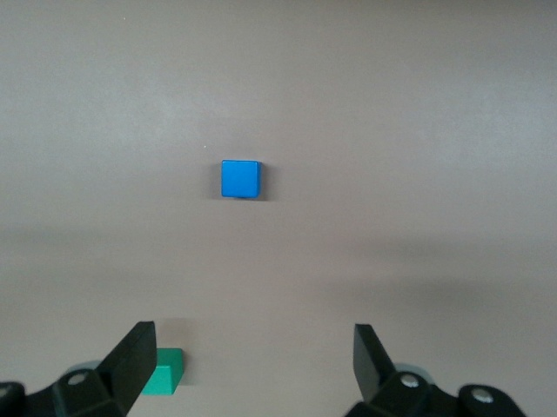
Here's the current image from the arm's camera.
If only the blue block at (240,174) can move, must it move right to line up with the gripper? yes
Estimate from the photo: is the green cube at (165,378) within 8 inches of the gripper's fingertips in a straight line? no
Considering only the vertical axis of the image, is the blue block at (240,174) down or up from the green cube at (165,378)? up
